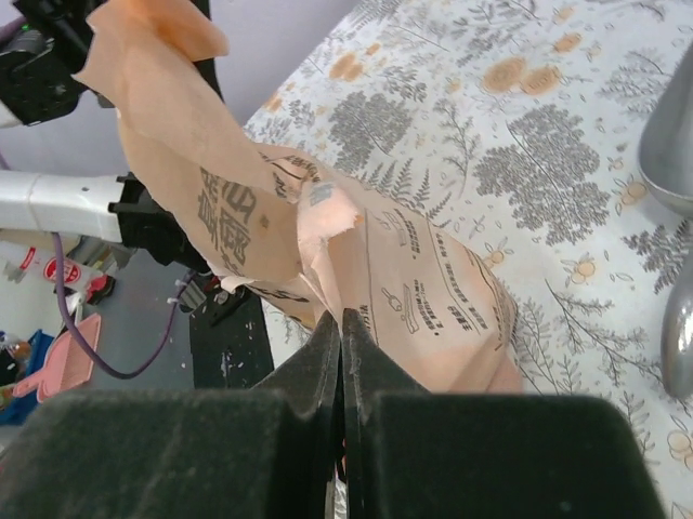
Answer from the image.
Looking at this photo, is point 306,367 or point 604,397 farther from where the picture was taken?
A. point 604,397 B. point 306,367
A
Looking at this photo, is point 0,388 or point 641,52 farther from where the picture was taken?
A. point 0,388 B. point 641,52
A
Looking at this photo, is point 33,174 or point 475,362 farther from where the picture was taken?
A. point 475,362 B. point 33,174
B
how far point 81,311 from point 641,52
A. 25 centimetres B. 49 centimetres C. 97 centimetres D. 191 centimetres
C
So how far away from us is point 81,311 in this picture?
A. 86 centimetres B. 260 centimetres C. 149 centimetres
A
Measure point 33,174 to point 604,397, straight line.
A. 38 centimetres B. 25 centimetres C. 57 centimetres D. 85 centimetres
C
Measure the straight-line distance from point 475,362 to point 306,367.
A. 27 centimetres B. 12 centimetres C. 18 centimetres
B
